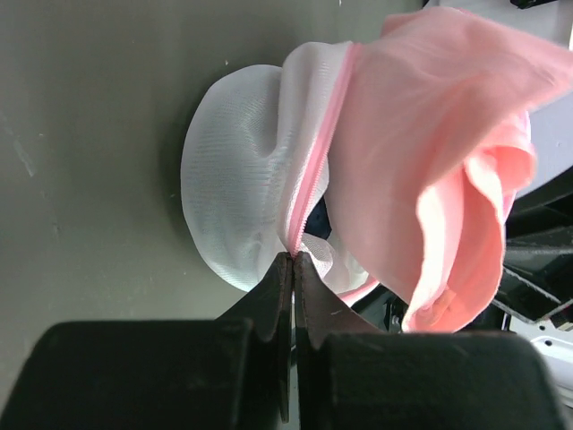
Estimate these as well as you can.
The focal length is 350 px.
In this picture, how far from the camera is the surface at x=100, y=70, in cm? Reply in plain English.
Answer: Roughly 16.5 centimeters from the viewpoint.
Next, the distance between the surface at x=278, y=325 and the surface at x=29, y=215. Measure in cm. Reply in plain English.
Answer: Roughly 13.8 centimeters in a straight line.
Pick the nearer of the surface at x=278, y=325 and the surface at x=381, y=160. Reply in plain English.
Answer: It looks like the surface at x=278, y=325 is nearer.
What distance is the surface at x=29, y=215 from the camera at, in cm? Reply in plain English.
Answer: Maybe 15.2 centimeters.
Find the distance between the surface at x=29, y=175 and the camera. Measure in cm. Reply in plain English.
Answer: The depth is 14.9 centimeters.
